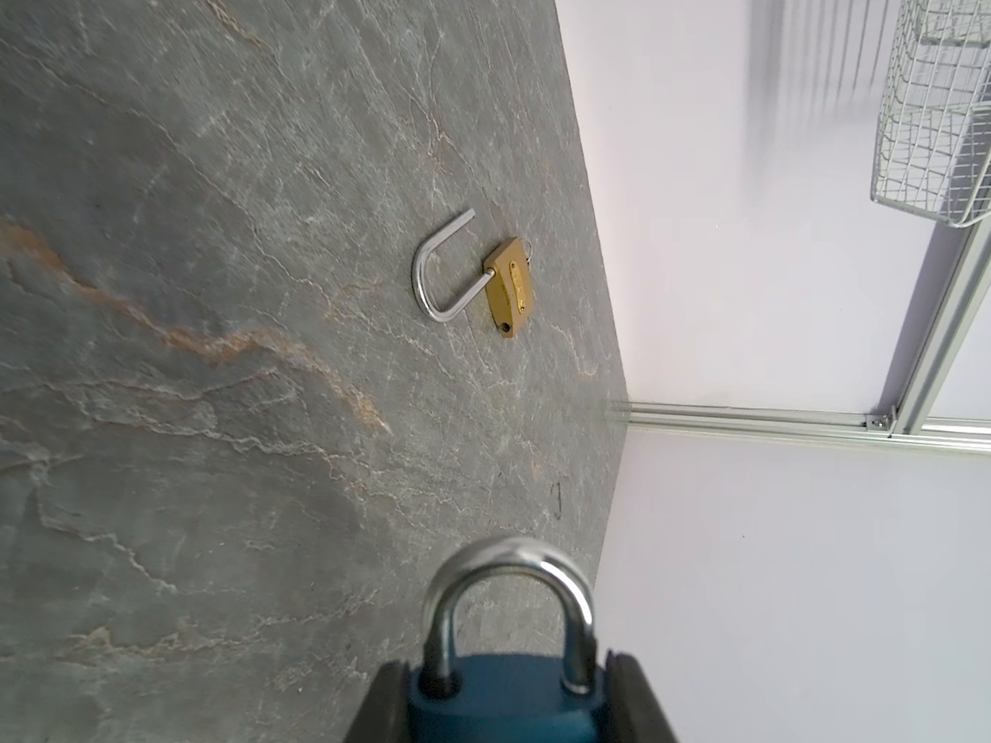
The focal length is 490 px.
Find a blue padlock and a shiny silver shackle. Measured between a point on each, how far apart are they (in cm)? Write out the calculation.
Blue padlock: at (504, 716), depth ≈ 7.7 cm
Shiny silver shackle: at (495, 557), depth ≈ 9.0 cm
Offset across the image ≈ 2.0 cm
Depth offset = 9.0 − 7.7 = 1.3 cm
Straight-line distance = √(offset across the image² + depth offset²) = √(2.0² + 1.3²) = 2.4 cm
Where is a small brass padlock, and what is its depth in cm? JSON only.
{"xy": [504, 277], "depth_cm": 34.9}
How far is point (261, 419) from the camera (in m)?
0.195
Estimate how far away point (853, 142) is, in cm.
48.6
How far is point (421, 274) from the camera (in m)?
0.282
